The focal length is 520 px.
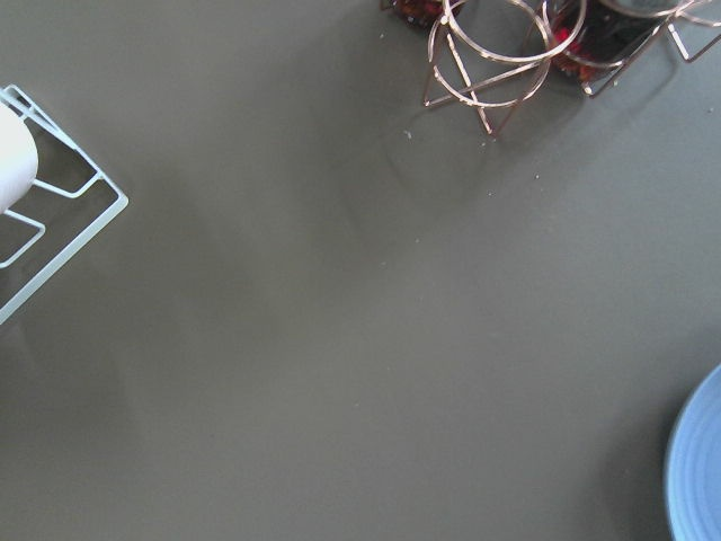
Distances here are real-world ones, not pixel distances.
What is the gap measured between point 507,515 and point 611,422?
103 millimetres

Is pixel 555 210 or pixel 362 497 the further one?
pixel 555 210

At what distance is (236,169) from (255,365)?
0.152m

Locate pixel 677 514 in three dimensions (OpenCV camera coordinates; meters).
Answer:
(0.218, 0.166, 0.359)

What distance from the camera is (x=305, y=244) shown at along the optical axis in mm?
402

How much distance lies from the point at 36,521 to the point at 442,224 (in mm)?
364

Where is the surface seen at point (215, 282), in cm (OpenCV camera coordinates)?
(-11.0, 0.7, 39.6)

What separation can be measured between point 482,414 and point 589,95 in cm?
26.8

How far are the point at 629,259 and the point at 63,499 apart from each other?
17.89 inches

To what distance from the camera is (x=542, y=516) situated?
377 mm

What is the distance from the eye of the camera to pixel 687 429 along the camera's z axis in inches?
14.86

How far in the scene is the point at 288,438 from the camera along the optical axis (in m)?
0.381

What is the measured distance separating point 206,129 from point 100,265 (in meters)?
0.132

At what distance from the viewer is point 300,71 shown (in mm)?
422

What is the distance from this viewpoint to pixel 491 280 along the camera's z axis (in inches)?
15.79

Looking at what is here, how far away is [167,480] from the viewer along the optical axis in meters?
0.375

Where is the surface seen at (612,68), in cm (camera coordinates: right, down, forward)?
(18.8, -15.4, 39.1)

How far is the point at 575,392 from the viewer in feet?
1.282

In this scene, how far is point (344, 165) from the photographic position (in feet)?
1.350

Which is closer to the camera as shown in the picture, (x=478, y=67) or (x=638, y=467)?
(x=638, y=467)

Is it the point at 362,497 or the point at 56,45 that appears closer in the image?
the point at 362,497
